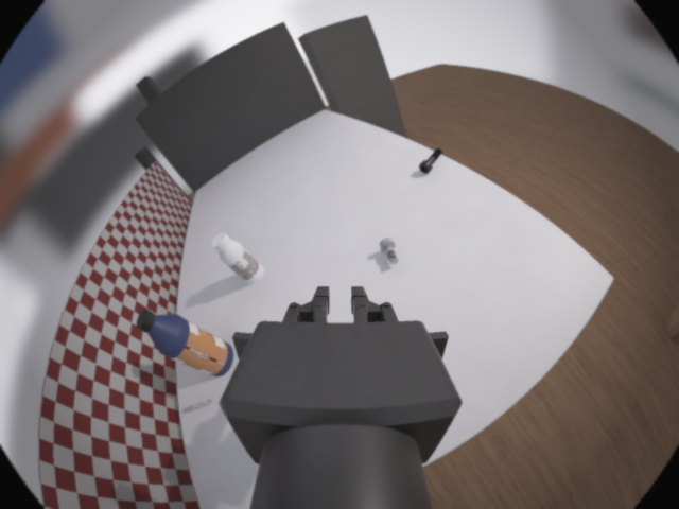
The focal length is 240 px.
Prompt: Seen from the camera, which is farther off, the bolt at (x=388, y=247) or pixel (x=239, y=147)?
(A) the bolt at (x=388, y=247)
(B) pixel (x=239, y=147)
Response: B

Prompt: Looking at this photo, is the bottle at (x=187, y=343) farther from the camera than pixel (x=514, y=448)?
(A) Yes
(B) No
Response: B

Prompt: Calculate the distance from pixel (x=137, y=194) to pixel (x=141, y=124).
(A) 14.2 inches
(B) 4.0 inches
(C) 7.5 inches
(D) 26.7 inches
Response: A

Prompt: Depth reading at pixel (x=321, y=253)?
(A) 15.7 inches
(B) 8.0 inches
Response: A

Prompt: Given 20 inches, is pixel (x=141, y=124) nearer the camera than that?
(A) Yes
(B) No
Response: B

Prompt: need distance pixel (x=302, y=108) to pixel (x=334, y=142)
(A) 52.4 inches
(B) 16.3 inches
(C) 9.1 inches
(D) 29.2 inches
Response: B

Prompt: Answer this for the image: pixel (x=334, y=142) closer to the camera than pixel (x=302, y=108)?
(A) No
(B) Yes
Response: B

